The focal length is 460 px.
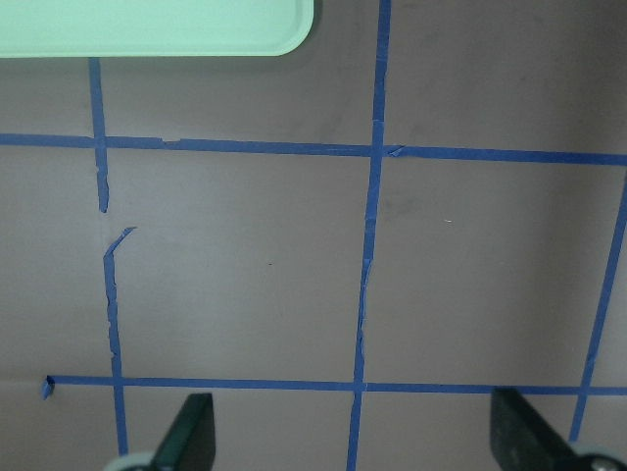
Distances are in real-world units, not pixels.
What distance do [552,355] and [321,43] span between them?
1.242ft

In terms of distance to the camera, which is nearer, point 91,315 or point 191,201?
point 191,201

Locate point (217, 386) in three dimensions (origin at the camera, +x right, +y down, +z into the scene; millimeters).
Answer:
(-100, 152, 464)

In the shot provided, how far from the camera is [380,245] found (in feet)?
1.41

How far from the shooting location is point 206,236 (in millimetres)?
423

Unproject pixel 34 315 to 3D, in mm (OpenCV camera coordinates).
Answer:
(-271, 76, 439)

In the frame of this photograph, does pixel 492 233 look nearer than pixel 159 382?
Yes

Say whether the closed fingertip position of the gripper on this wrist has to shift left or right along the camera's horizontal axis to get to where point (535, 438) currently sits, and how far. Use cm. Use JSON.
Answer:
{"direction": "right", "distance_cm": 4.4}

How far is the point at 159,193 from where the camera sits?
41.1 cm

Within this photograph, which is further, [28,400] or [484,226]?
[28,400]

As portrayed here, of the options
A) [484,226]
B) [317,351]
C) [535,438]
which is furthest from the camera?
[317,351]

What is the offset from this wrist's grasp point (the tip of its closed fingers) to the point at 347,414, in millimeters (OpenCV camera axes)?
(22, 128, 316)

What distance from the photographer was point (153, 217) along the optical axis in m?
0.42

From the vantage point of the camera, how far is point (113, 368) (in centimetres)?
45.6

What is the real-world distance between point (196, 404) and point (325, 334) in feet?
1.06

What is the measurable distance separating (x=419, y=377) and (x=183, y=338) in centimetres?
24.2

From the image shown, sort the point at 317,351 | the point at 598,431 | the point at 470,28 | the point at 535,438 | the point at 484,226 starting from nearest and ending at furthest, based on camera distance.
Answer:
the point at 535,438 < the point at 470,28 < the point at 484,226 < the point at 317,351 < the point at 598,431

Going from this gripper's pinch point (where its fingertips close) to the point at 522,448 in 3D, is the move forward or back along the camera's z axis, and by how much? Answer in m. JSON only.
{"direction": "back", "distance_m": 0.039}

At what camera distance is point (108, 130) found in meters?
0.40

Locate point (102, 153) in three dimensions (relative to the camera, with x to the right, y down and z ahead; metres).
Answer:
(-0.187, -0.074, 0.401)

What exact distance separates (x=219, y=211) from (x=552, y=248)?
316 mm

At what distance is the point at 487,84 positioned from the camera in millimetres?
393

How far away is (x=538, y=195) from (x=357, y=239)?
17.2 centimetres

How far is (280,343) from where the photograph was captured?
0.45 m

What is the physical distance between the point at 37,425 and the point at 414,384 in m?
0.40

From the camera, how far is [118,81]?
0.39 metres

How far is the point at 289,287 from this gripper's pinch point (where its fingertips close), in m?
0.28
